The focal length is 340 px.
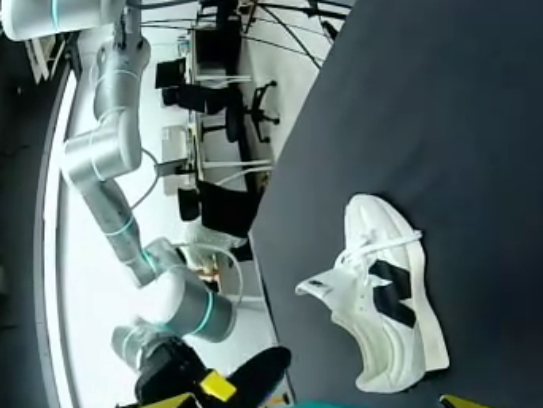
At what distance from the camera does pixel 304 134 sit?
78.0 cm

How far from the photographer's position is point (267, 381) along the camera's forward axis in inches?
13.21

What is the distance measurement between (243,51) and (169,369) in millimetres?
4920

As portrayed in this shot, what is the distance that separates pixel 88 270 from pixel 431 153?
368.8 centimetres

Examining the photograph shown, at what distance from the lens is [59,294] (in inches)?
120.13

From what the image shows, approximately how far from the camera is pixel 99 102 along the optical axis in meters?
0.71

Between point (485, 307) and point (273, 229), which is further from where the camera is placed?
point (273, 229)

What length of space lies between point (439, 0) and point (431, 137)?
195mm

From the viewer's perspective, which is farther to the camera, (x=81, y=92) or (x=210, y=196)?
(x=81, y=92)

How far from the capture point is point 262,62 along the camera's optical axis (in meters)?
3.79

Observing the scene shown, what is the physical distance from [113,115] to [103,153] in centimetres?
9.8

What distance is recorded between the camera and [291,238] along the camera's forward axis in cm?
92.7

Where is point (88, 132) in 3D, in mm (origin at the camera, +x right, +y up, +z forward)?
(-410, 178, 664)

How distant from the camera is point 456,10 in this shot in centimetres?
31.9

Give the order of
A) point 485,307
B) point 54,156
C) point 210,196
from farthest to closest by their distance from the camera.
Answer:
point 54,156, point 210,196, point 485,307

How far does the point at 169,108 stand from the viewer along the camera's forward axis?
454.9cm

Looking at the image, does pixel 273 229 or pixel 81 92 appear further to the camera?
pixel 81 92

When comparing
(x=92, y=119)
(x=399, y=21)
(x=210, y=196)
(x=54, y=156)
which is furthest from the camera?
(x=92, y=119)

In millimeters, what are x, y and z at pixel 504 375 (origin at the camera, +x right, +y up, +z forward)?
(260, -182, 272)

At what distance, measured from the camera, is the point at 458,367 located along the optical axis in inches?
13.64

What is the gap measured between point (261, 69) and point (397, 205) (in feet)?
12.26

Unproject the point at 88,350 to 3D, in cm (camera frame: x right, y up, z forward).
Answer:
(-196.1, -136.8, 286.4)

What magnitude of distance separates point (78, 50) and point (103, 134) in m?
5.12
